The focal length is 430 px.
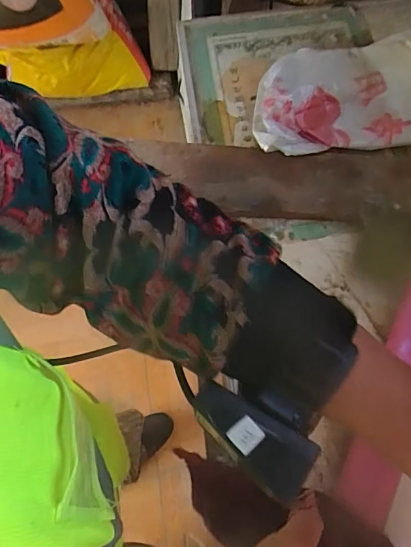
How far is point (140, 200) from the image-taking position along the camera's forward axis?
0.689 feet

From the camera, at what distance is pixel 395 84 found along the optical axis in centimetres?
56.2

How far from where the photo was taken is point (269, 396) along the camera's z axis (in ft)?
0.716

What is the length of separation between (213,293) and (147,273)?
33 mm

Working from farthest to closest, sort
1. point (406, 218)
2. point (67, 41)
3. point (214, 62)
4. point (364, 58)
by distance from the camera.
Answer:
1. point (67, 41)
2. point (214, 62)
3. point (364, 58)
4. point (406, 218)

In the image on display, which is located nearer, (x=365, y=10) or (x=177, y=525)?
(x=365, y=10)

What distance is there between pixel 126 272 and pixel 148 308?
0.021 meters

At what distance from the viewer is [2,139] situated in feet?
0.575

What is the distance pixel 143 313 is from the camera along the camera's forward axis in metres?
0.219

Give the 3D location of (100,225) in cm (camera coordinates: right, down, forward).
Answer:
(-4.8, -2.2, 19.8)

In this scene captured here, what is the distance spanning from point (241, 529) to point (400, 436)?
0.653ft

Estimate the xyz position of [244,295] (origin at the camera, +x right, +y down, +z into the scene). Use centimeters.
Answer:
(1.9, 1.1, 20.4)

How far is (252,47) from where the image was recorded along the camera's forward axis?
63.6 centimetres

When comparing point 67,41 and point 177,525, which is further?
point 67,41

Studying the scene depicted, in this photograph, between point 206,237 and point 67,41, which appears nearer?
point 206,237

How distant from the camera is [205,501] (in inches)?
14.48

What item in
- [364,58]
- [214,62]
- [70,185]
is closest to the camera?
[70,185]

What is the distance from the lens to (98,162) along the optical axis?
0.209 m

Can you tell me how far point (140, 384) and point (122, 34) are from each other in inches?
45.24

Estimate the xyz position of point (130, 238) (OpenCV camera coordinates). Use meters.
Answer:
(-0.036, -0.017, 0.211)

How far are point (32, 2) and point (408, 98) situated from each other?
105.2 centimetres

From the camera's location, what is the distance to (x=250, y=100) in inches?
23.08

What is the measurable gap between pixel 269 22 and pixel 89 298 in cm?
59.6
